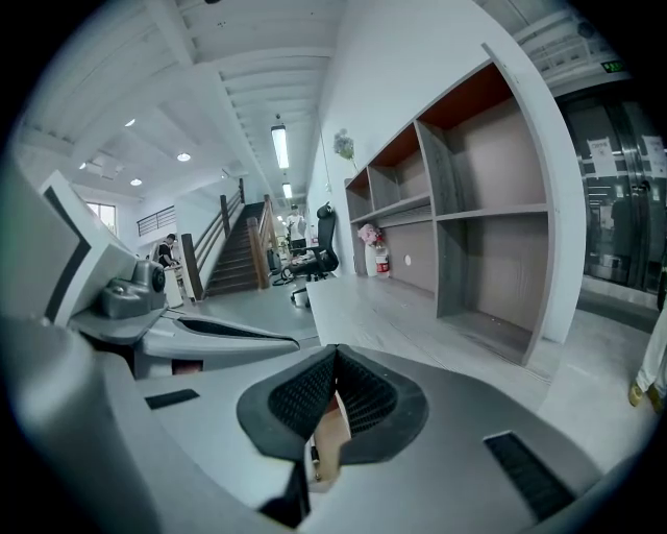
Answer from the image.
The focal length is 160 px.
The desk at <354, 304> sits 0.6 m from the camera.
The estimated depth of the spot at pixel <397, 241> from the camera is 0.7 m.
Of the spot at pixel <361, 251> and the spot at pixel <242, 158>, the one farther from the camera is the spot at pixel <242, 158>.
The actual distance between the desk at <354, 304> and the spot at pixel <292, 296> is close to 1.5 m.
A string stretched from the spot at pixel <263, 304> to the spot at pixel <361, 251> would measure 1.7 m.
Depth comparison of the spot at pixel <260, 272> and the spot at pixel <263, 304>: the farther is the spot at pixel <260, 272>.
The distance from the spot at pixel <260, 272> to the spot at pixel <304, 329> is 1.8 m.
